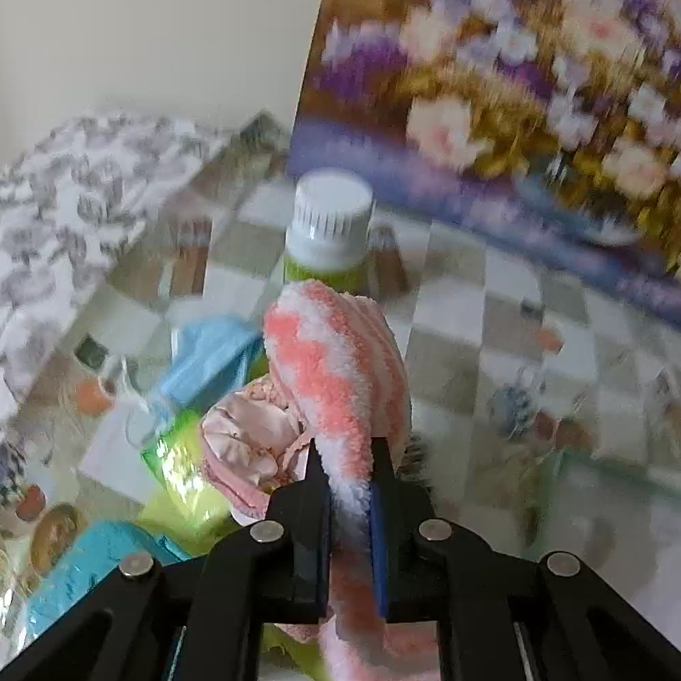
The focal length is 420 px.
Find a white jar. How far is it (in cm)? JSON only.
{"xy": [327, 232], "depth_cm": 26.1}
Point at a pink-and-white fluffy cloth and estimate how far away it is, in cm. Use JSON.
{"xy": [335, 358], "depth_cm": 11.1}
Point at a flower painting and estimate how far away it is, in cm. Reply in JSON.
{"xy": [527, 79], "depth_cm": 31.1}
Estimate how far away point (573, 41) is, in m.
0.271
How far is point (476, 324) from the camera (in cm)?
35.5
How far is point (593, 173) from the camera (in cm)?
34.8
